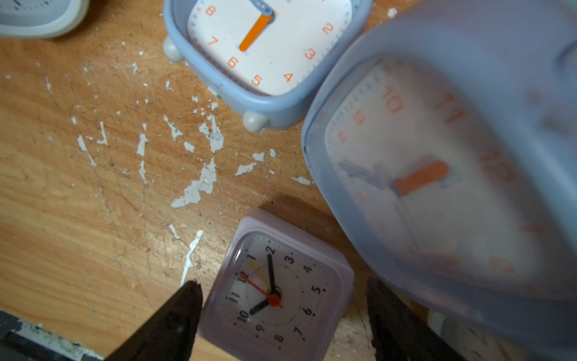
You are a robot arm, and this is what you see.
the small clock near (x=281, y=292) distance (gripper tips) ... 0.8 cm
